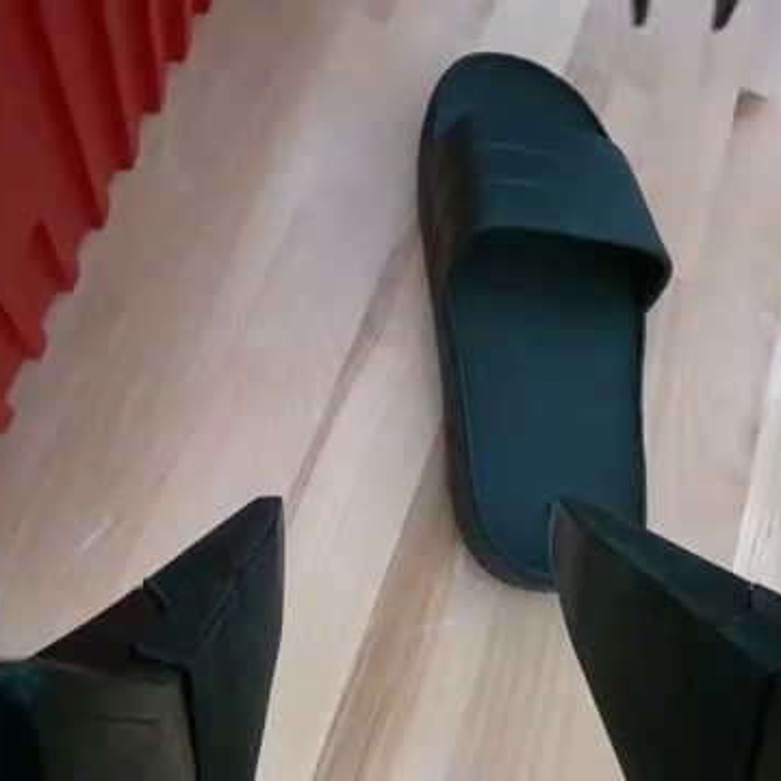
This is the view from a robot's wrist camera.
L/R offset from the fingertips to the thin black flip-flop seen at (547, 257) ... 0.071 m to the right.
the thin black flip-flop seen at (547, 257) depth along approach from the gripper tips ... 0.209 m.
